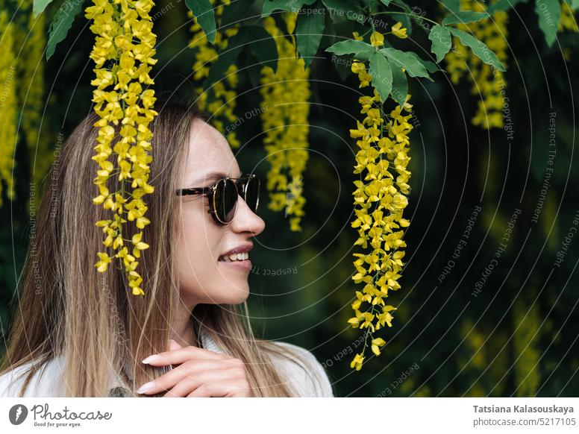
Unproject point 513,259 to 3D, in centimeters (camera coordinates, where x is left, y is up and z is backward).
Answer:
(-104, -20, -335)

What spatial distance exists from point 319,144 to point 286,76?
1030 mm

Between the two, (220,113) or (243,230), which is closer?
(243,230)

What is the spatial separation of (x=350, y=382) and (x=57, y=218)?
6.86 feet

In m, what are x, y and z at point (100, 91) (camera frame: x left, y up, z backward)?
(0.40, 0.26, -1.52)

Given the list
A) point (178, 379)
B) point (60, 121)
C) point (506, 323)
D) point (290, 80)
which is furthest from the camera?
point (506, 323)

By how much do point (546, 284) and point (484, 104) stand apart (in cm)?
93

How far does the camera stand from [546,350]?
3193 mm

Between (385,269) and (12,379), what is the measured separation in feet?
3.27

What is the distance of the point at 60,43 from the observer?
9.11ft

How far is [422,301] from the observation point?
360 centimetres

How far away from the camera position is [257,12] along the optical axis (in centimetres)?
202

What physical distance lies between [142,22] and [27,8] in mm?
1216

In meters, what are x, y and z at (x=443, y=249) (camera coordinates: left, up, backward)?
(-0.75, -0.16, -3.53)

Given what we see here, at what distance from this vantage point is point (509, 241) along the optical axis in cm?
337

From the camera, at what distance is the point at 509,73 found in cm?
288

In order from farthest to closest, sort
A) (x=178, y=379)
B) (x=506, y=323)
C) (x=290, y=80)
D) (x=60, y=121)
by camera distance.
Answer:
(x=506, y=323) > (x=60, y=121) > (x=290, y=80) > (x=178, y=379)

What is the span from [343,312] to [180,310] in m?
2.16

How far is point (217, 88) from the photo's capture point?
2.31 m

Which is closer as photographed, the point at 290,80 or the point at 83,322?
the point at 83,322

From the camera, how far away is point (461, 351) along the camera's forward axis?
3.59 metres

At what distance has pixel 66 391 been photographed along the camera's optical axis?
185cm

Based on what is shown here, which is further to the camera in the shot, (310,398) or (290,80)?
(290,80)
